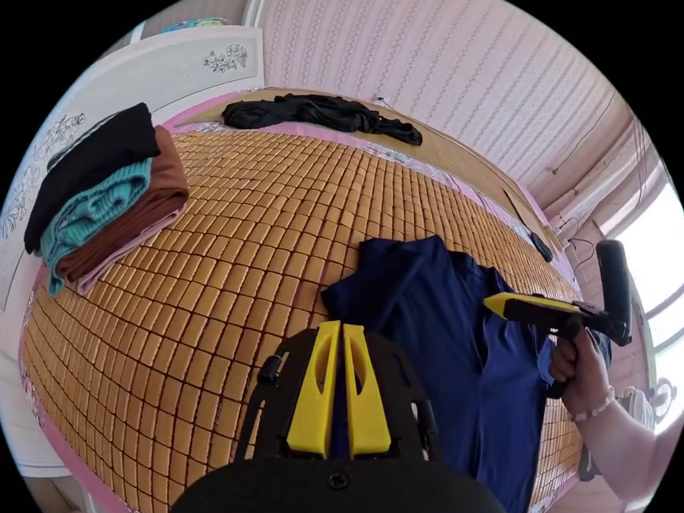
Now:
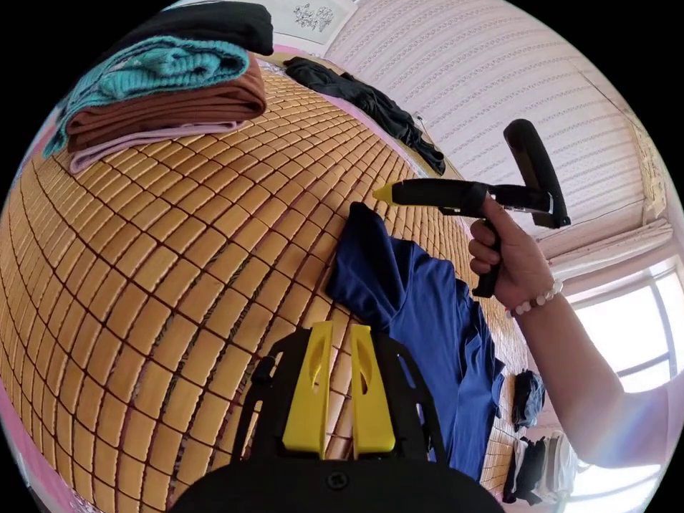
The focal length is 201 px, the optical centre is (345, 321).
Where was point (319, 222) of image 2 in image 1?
[263, 265]
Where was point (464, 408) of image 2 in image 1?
[494, 398]
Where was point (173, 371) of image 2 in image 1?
[174, 415]
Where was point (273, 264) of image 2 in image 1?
[226, 318]
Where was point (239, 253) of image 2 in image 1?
[201, 321]
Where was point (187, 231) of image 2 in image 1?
[164, 317]
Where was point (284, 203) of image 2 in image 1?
[229, 263]
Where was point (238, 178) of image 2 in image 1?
[190, 259]
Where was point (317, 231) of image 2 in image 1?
[261, 275]
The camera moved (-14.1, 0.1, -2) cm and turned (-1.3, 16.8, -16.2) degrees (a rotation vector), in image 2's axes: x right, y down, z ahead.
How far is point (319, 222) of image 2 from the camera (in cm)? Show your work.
Match in image 1: (263, 265)
Lens distortion: too large to triangulate
Depth ~ 26.5 cm
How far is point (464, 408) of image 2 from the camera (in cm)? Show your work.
Match in image 1: (494, 398)
Lens distortion: too large to triangulate
Depth ~ 39.5 cm
